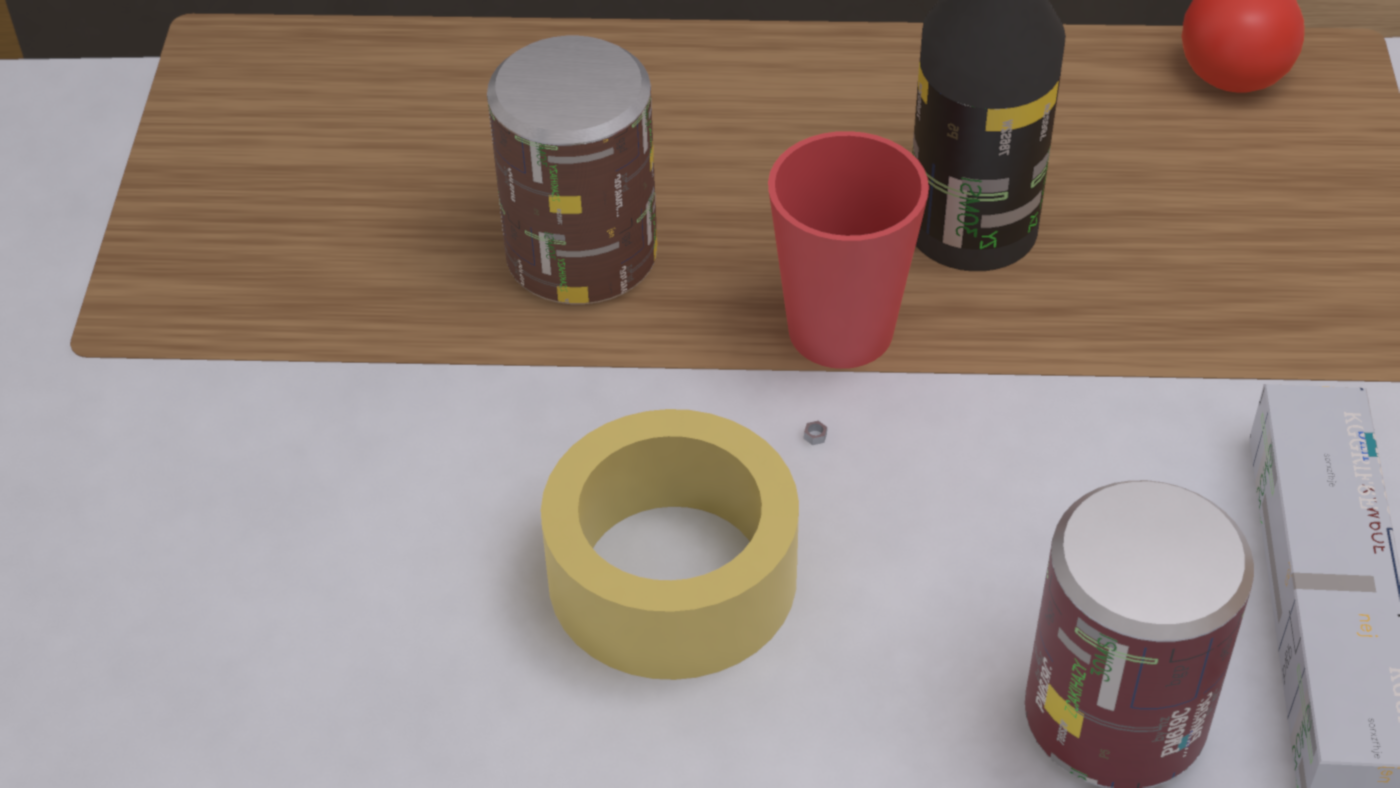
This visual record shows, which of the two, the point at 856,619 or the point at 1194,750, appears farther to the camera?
the point at 856,619

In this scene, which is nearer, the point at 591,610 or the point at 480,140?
the point at 591,610

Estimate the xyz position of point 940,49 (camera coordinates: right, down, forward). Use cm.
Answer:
(10.7, -15.4, 96.1)

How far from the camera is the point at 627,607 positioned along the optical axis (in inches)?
33.73

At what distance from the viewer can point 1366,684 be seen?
0.839 metres

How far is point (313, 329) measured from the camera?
40.33 inches

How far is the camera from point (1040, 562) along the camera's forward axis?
0.928 metres

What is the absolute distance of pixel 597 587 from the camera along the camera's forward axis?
0.863 metres

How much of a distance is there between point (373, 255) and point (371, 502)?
0.508 ft

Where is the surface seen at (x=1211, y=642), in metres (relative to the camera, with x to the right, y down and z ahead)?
(0.185, 0.090, 0.781)

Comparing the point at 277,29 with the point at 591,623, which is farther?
the point at 277,29

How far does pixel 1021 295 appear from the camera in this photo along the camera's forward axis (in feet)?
3.386

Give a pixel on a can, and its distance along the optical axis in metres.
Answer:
[1135, 632], 0.773 metres

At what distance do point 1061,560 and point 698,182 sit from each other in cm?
36.5

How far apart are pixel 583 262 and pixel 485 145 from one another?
0.442ft

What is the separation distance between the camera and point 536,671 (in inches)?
35.20

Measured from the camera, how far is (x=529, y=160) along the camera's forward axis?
0.964 m

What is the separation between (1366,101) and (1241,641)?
1.180 ft
